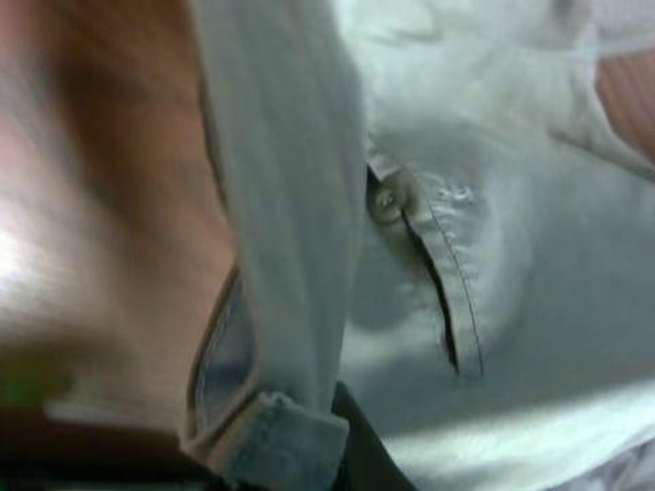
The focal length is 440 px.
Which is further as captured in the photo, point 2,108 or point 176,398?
point 176,398

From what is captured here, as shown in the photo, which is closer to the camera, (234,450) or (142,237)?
(234,450)

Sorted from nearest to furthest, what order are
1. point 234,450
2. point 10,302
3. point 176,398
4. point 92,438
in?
point 234,450 < point 10,302 < point 92,438 < point 176,398

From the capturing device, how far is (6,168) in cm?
19.0

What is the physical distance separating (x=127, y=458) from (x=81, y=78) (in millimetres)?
207

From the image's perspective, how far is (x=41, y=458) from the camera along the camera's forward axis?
22.3cm

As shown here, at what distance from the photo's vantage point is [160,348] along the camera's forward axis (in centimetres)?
25.1

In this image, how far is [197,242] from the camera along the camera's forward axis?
0.809 ft

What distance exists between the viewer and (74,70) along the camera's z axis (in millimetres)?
194

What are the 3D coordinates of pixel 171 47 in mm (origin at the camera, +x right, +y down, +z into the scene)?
(-77, -97, 212)

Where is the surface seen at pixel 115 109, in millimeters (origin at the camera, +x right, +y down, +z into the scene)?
(-102, -65, 207)

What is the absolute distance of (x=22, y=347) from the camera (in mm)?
211

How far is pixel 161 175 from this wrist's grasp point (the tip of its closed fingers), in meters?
0.171

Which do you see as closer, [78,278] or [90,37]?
[90,37]

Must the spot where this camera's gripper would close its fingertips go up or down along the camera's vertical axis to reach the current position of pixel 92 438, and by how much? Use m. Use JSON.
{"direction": "down", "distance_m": 0.073}

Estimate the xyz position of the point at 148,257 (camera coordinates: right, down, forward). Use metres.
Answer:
(-0.097, 0.006, 0.236)

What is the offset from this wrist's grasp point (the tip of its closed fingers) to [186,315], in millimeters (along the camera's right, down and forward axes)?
(-77, 7, 159)

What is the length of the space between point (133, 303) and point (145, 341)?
2.4 centimetres

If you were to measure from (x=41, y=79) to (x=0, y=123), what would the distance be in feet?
0.085

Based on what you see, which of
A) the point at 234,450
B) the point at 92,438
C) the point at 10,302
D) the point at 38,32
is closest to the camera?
the point at 234,450

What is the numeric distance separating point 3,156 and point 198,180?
8.8 centimetres

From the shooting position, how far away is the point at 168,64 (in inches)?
8.41

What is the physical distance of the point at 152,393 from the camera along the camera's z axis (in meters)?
0.255

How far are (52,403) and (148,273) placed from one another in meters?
0.083

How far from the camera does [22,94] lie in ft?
0.611

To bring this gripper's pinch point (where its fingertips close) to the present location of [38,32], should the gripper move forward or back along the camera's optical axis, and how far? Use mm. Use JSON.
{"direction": "forward", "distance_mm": 88}

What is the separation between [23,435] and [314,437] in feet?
0.736
